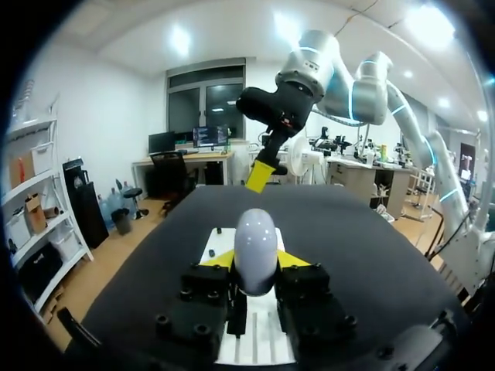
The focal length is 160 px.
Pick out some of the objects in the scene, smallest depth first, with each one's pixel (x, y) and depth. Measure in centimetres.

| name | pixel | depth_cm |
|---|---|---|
| white fan | [301, 158] | 120.7 |
| black trash bin | [120, 216] | 136.4 |
| wooden desk | [360, 178] | 138.2 |
| black stool | [134, 192] | 167.0 |
| black office chair | [171, 167] | 168.1 |
| wooden desk | [138, 167] | 221.2 |
| computer monitor | [160, 142] | 230.0 |
| computer monitor | [203, 137] | 234.9 |

